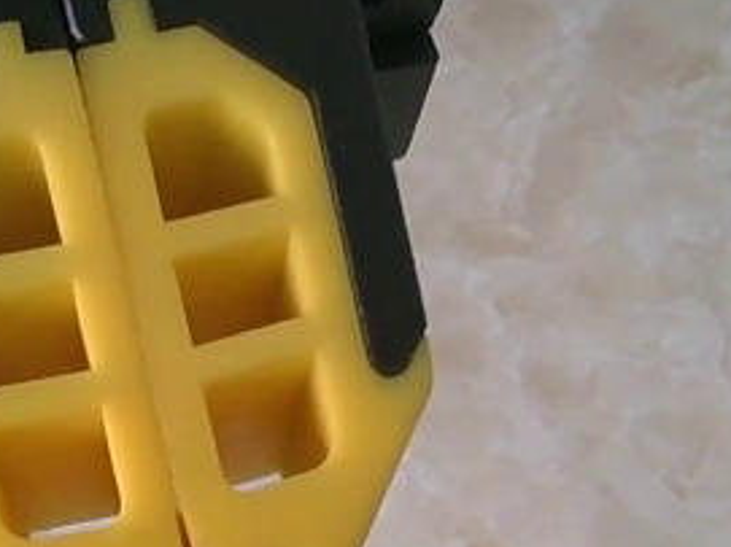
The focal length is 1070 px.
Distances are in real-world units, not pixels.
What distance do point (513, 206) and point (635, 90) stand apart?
0.07m

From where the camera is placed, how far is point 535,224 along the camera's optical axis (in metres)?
0.48

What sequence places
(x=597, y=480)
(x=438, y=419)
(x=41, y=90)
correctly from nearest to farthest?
1. (x=41, y=90)
2. (x=597, y=480)
3. (x=438, y=419)

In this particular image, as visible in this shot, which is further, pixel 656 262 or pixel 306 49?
pixel 656 262

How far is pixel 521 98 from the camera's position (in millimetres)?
522

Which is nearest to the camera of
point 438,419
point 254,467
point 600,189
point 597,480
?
point 254,467

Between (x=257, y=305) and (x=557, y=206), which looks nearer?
(x=257, y=305)

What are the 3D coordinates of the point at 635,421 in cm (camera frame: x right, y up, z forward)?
(9.9, -5.6, 40.4)

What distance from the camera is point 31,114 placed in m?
0.09

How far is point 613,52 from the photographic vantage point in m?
0.51

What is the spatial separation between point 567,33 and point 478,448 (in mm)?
220

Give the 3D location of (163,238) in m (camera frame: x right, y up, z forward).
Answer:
(-0.018, 0.003, 0.091)

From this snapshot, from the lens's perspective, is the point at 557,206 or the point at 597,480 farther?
the point at 557,206

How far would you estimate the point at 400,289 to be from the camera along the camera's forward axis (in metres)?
0.10

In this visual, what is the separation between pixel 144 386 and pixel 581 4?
488 millimetres

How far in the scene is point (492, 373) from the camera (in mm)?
441

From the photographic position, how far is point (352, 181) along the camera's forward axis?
9.8 cm

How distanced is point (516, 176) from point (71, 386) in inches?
16.61

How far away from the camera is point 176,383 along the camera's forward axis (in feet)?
0.30

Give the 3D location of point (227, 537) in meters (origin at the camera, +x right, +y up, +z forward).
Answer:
(-0.012, -0.023, 0.091)

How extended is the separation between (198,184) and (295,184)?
0.01 metres

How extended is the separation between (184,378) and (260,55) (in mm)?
30

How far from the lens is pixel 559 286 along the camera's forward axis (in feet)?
1.48
